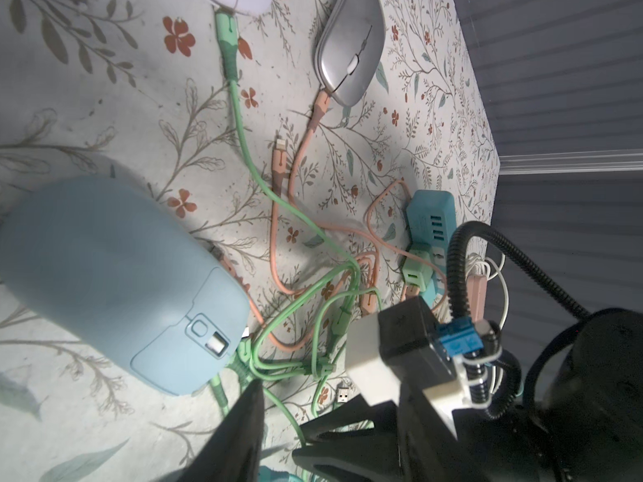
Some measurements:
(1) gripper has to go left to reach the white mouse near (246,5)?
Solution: yes
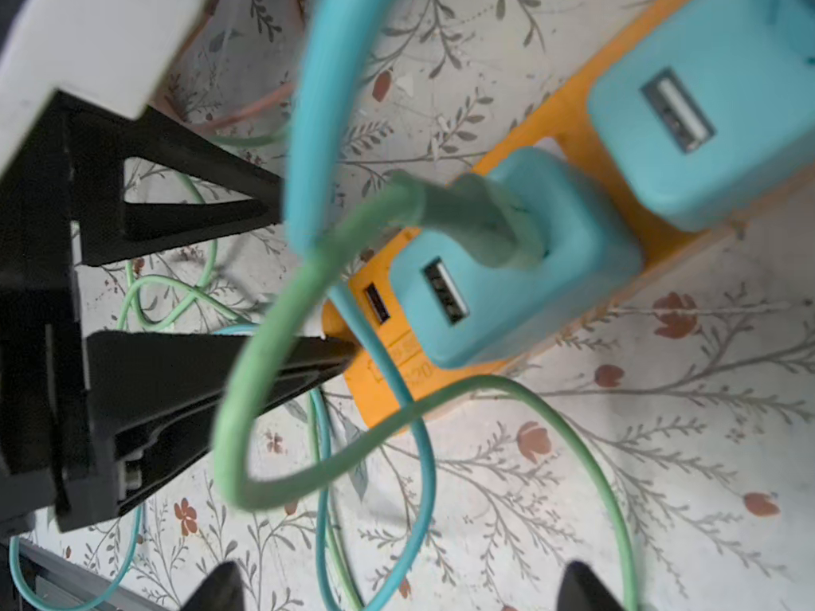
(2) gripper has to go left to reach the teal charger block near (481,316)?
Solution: no
